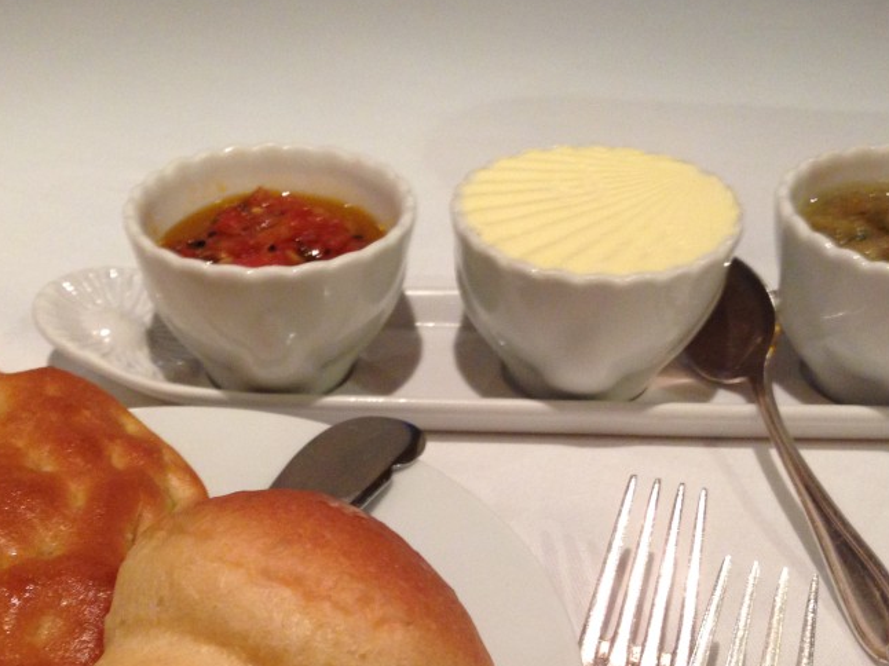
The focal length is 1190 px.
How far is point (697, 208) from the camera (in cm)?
28.5
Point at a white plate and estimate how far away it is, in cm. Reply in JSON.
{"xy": [456, 380], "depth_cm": 30.0}
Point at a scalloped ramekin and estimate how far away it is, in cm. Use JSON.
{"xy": [273, 300], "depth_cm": 26.3}
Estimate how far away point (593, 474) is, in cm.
27.3
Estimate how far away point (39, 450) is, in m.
0.22
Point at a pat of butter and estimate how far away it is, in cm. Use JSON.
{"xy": [600, 208], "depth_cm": 28.8}
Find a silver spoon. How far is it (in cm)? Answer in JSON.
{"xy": [838, 541], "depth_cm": 25.3}
